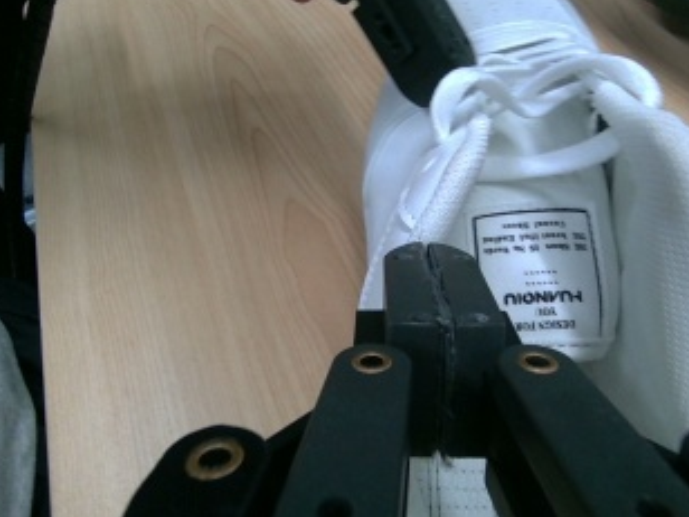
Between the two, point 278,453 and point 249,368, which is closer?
point 278,453

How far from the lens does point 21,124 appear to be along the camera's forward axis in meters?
0.32

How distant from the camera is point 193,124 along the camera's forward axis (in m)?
0.29

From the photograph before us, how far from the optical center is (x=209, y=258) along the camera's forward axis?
0.24 meters

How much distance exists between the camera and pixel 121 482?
0.19 meters

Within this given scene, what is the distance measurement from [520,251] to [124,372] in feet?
0.56

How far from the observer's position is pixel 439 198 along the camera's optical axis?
12.5cm

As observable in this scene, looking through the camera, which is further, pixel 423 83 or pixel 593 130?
pixel 423 83

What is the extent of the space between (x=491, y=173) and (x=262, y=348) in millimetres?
119

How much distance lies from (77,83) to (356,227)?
0.23 meters

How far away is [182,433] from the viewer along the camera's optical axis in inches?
7.61

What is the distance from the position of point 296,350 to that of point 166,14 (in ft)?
0.94

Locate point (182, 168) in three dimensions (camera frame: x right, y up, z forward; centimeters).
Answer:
(-8.7, 4.9, 27.2)

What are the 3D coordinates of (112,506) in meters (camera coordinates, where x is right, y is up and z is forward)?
(-0.084, -0.091, 0.184)

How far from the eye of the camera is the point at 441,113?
136mm

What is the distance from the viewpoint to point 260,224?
0.24 metres

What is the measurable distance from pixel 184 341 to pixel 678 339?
0.18m

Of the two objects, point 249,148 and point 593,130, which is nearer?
point 593,130

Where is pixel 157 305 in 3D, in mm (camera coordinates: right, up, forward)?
(-84, -21, 227)

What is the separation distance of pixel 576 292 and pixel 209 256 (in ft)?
0.56

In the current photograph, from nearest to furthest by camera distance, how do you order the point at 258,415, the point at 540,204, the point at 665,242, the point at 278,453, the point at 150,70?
the point at 278,453 < the point at 665,242 < the point at 540,204 < the point at 258,415 < the point at 150,70

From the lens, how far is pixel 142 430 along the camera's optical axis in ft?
0.65

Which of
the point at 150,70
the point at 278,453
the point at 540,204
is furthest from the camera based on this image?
the point at 150,70
